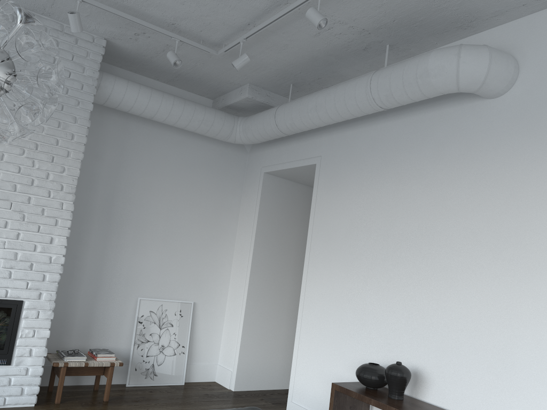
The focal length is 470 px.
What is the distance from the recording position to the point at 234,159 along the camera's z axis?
5717 millimetres

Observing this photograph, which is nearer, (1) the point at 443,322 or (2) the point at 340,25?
(1) the point at 443,322

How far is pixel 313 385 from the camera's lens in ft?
13.6

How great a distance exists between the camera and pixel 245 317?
5.26 metres

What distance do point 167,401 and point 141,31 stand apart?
3382 millimetres

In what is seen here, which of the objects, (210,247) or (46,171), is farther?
(210,247)

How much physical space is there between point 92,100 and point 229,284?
258cm

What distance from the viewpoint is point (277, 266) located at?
5.53m

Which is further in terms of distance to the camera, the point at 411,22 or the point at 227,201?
the point at 227,201

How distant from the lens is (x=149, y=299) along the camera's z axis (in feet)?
16.5

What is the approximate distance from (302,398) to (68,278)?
250 centimetres

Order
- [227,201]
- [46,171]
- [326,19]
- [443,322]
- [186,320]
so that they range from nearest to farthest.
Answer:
[326,19] → [443,322] → [46,171] → [186,320] → [227,201]

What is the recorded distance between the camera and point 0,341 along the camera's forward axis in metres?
3.76

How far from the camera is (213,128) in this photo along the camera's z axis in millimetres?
5064

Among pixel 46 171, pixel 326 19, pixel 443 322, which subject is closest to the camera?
pixel 326 19

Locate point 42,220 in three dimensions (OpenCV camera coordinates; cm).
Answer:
(-193, 13, 395)

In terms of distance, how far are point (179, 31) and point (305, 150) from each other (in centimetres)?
169

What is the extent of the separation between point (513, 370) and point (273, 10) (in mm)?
2869

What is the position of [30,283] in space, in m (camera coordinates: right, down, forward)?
(-2.00, 0.65, 3.88)

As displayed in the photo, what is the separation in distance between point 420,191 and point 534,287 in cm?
108

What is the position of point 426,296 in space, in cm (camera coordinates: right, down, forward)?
(109, 65, 336)

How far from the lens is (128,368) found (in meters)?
4.82

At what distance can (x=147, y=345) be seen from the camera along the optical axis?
4.96 m
